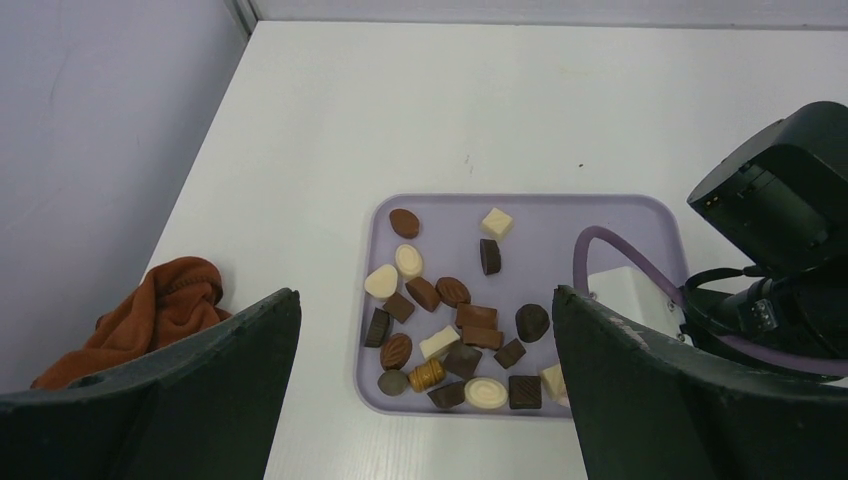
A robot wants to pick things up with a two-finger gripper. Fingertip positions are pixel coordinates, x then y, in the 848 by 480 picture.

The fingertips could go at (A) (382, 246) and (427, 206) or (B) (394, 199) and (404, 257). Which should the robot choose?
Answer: A

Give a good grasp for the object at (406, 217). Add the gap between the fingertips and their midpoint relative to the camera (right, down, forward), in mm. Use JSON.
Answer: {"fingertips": [[389, 240], [420, 211]], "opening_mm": 46, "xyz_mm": [-27, -16, 450]}

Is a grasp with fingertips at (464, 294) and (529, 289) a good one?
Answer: No

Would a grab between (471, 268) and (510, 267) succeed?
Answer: Yes

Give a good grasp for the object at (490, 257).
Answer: [[470, 263], [509, 256]]

